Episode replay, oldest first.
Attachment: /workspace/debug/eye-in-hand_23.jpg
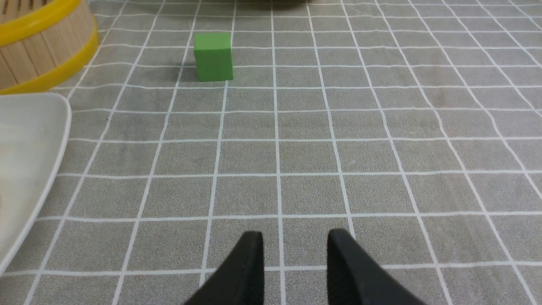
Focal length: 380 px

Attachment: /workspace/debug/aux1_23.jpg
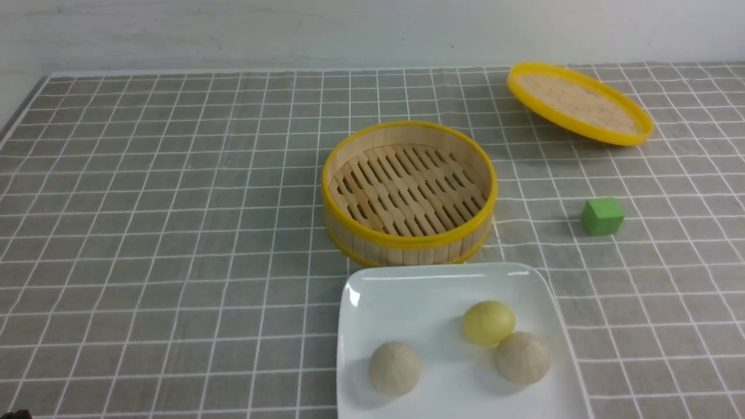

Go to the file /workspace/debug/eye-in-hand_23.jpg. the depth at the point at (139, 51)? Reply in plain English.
Along the camera's viewing axis, the point at (139, 51) is 43cm out.
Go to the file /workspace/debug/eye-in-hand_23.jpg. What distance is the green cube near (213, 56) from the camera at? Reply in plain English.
Relative to the camera, the green cube near (213, 56) sits at a depth of 37cm.
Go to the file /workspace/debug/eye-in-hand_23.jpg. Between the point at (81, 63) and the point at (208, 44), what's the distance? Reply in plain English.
The distance of the point at (81, 63) from the point at (208, 44) is about 14cm.
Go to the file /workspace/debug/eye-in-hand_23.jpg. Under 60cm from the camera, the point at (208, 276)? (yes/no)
yes
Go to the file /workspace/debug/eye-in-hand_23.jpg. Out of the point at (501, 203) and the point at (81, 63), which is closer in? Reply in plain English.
Of the point at (501, 203) and the point at (81, 63), the lower depth value goes to the point at (501, 203).
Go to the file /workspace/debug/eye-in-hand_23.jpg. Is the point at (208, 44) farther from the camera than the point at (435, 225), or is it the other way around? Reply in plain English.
Comparing how far the point at (208, 44) and the point at (435, 225) are from the camera, the farther is the point at (208, 44).
